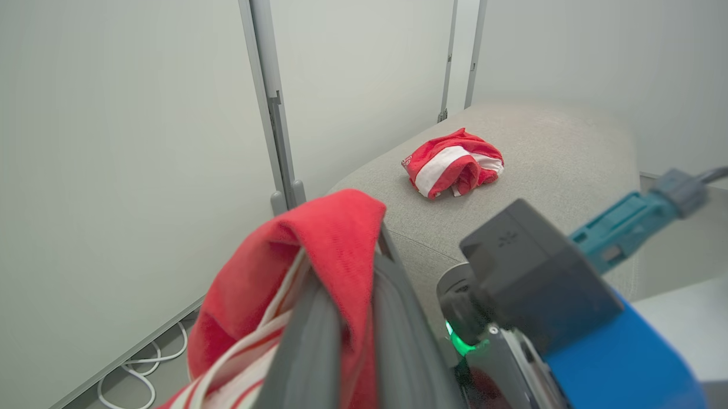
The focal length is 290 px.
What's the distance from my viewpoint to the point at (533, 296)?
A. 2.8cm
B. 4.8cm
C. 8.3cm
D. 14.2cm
C.

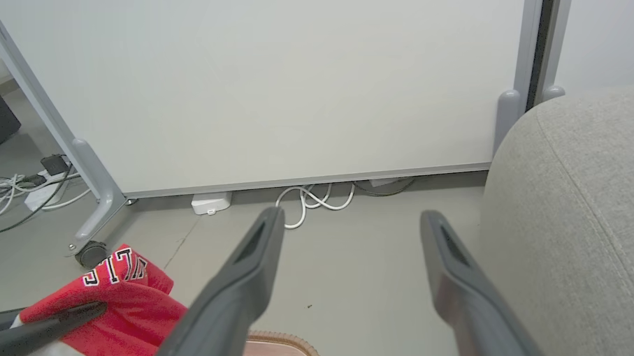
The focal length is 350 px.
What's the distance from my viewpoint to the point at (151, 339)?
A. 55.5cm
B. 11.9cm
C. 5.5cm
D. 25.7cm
D.

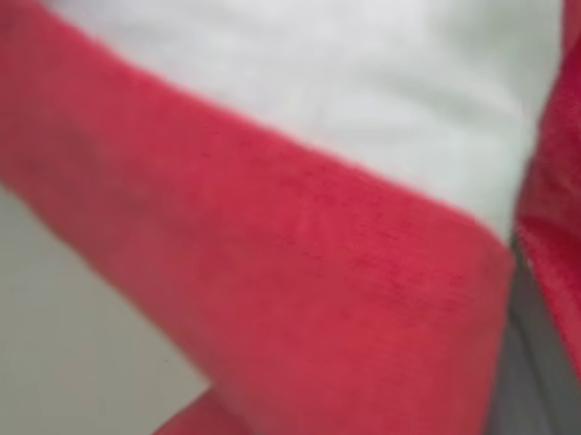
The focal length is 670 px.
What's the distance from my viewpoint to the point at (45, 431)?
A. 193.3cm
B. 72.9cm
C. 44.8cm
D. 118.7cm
B.

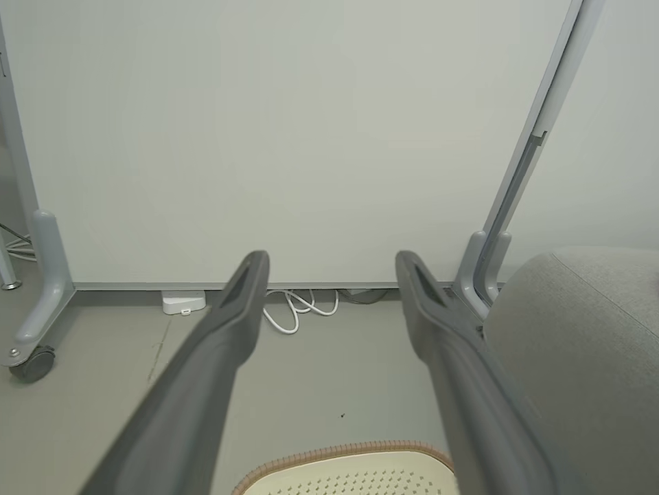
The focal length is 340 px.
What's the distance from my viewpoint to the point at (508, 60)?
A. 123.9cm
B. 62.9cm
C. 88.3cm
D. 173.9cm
B.

